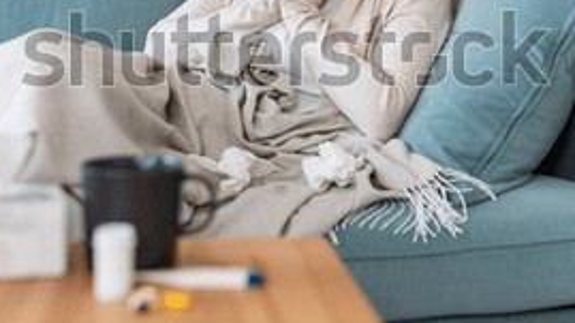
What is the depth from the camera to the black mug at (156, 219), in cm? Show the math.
Edge pixels: (81, 203), (216, 203)
Physical size parallel to the image plane: about 9.9 cm
Size in pixels = 216 - 81 = 135 px
Focal length: about 980 px
Distance = focal length * physical size / size in pixels = 980 * 9.9 / 135 = 71.9 cm
